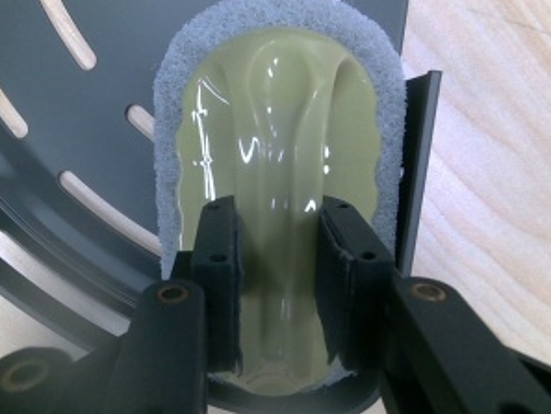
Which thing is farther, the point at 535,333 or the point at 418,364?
the point at 535,333

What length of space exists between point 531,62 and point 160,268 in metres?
0.17

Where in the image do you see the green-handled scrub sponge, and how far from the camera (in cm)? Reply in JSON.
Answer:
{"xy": [277, 151], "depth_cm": 9.5}

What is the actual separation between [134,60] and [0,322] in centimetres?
13.4

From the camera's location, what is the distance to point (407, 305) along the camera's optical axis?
70mm

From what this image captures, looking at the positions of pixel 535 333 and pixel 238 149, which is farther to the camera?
pixel 535 333

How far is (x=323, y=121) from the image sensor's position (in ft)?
0.32

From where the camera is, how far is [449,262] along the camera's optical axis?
17.7 centimetres

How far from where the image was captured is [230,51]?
0.340 feet

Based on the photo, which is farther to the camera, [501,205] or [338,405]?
[501,205]

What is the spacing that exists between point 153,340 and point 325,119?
0.209 ft

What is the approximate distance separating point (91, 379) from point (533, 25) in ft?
0.60

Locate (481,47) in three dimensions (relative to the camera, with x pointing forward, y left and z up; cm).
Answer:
(15.7, -7.6, 6.0)

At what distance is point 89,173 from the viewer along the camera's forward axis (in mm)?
161

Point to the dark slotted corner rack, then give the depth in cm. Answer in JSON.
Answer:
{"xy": [23, 58], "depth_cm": 15.0}

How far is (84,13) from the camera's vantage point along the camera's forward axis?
0.486 ft

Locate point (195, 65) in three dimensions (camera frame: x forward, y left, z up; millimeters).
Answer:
(116, 23, 41)

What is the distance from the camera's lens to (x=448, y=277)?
179mm

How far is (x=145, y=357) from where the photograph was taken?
2.20 inches
